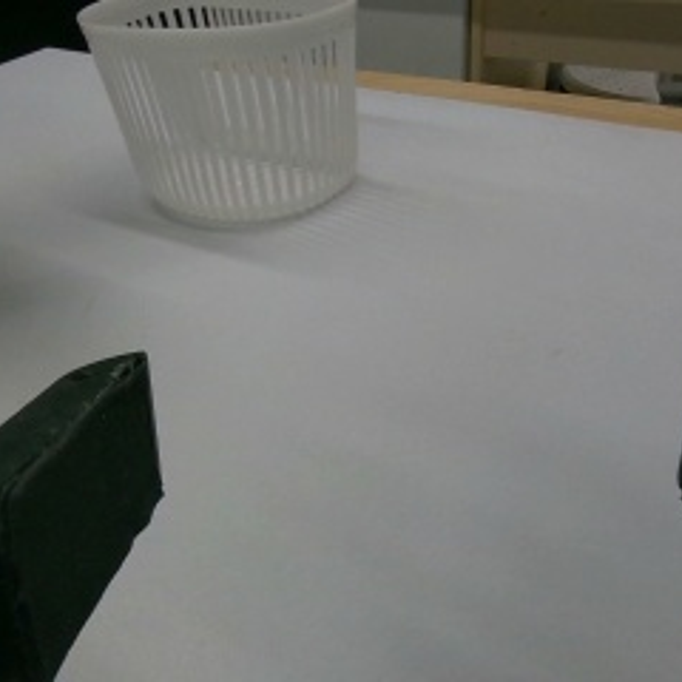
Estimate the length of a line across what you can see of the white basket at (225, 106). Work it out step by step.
Real size ≈ 12.0 cm
Opposite edges: (115, 113), (356, 113)
Size in pixels = 356 - 115 = 241 px
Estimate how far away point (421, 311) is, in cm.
25.4
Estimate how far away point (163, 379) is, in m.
0.234
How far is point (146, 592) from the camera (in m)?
0.168
